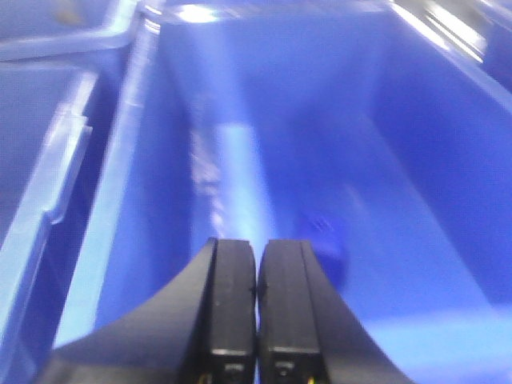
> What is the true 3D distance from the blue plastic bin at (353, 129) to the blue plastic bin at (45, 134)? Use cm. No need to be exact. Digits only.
43
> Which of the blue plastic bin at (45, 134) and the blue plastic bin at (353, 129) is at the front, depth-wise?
blue plastic bin at (45, 134)
